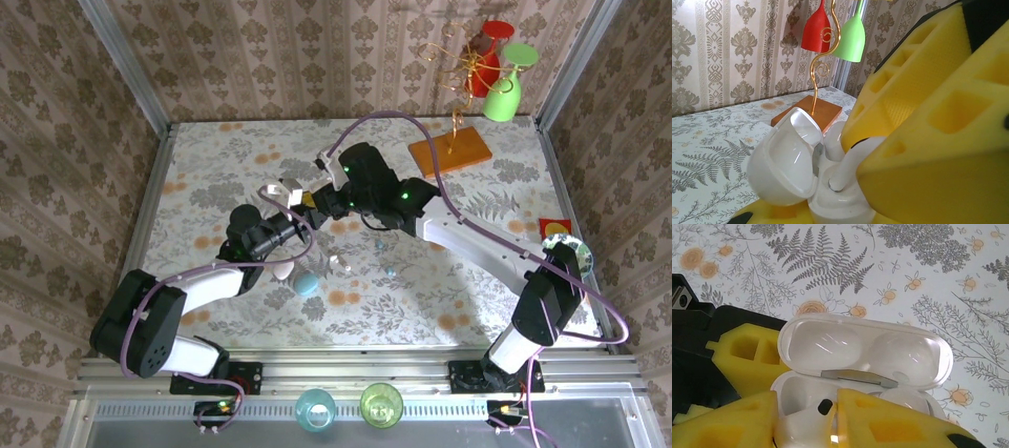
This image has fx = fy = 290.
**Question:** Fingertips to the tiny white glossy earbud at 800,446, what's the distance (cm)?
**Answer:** 1.5

